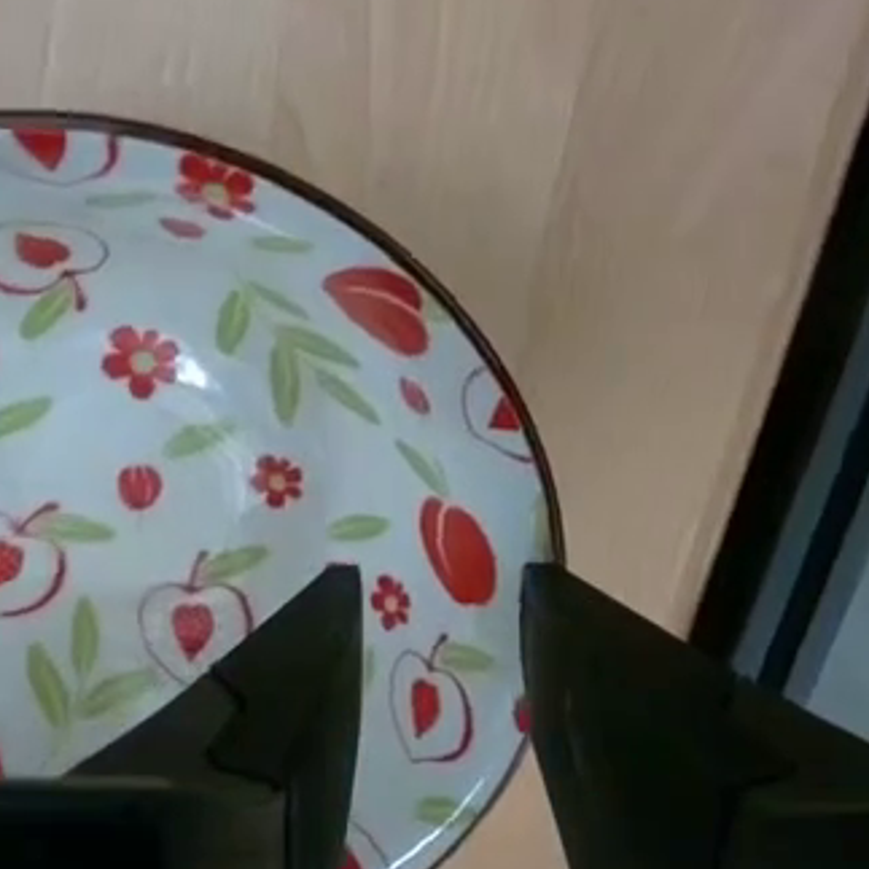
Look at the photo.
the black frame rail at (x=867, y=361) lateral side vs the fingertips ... right
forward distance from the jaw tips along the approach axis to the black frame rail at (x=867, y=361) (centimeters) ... 5.2
